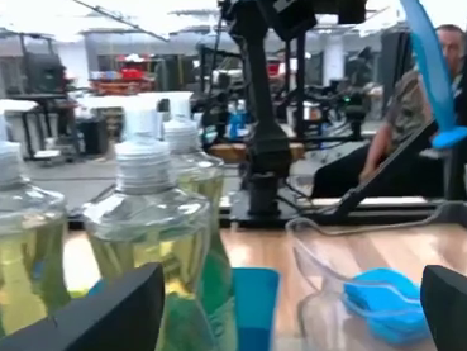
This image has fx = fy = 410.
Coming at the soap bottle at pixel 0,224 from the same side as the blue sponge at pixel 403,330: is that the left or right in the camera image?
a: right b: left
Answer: a
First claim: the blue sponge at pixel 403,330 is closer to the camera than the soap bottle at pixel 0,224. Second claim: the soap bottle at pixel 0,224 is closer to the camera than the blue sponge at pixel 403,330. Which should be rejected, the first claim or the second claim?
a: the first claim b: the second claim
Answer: a
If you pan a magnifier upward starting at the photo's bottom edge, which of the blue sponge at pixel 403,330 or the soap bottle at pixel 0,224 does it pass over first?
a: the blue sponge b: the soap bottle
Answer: a
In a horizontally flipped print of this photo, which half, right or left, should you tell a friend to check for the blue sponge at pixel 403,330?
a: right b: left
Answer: b
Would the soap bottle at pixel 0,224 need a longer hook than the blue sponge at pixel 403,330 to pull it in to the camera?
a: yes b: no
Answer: b
